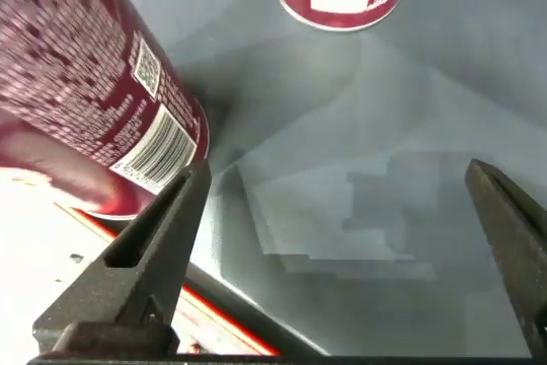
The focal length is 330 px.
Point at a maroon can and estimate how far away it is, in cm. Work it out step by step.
Location: (335, 15)
Edge pixels: (292, 15), (386, 15)
Size in pixels = 386 − 292 = 94 px
Physical size ≈ 4.5 cm
Distance from the camera = focal length × physical size ÷ size in pixels = 330 × 4.5 ÷ 94 = 15.8 cm
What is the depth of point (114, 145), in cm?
9.5
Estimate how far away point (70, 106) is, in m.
0.077
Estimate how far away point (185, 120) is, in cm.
12.1
